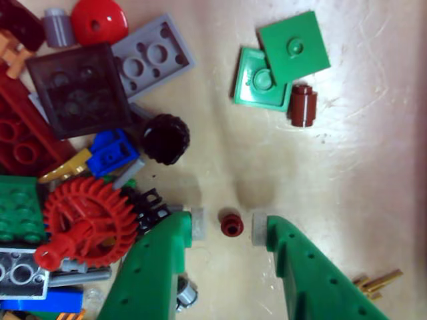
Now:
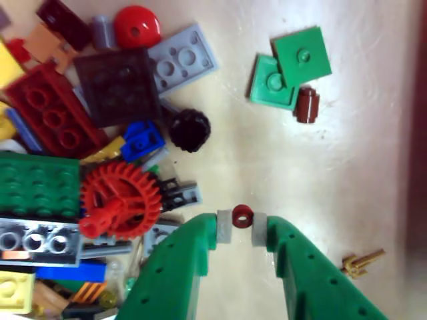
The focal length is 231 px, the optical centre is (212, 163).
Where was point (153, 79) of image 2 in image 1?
[119, 81]
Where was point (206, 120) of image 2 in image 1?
[183, 126]
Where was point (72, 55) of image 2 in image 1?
[25, 56]
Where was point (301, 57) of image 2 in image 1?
[292, 48]
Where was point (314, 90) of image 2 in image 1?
[310, 87]
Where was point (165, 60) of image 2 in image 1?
[132, 57]
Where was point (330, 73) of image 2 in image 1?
[329, 66]
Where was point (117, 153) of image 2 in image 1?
[82, 167]
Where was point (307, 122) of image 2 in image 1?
[304, 125]
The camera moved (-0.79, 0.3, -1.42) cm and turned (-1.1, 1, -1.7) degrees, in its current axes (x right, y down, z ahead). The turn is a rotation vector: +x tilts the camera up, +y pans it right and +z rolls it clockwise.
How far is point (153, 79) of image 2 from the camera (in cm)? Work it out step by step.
Match in image 1: (119, 81)
Lens distortion: small
With the camera's turn undone = (119, 81) rotated by (1.1, -1, 1.7) degrees = (116, 73)
Disparity in x = 116 − 153 = -37 px
Pixels from centre = 116 − 212 = -96 px
Depth = (focal length × move right − pixels from centre × move ahead) ÷ disparity = (231 × (-0.79) − (-96) × (-1.42)) ÷ (-37) = (-182.49 − 136.32) ÷ (-37) = -318.81 ÷ (-37) = 8.6 cm
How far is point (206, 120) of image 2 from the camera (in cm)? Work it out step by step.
Match in image 1: (183, 126)
Lens distortion: small
With the camera's turn undone = (183, 126) rotated by (1.1, -1, 1.7) degrees = (180, 120)
Disparity in x = 180 − 206 = -26 px
Pixels from centre = 180 − 212 = -32 px
Depth = (focal length × move right − pixels from centre × move ahead) ÷ disparity = (231 × (-0.79) − (-32) × (-1.42)) ÷ (-26) = (-182.49 − 45.44) ÷ (-26) = -227.93 ÷ (-26) = 8.8 cm
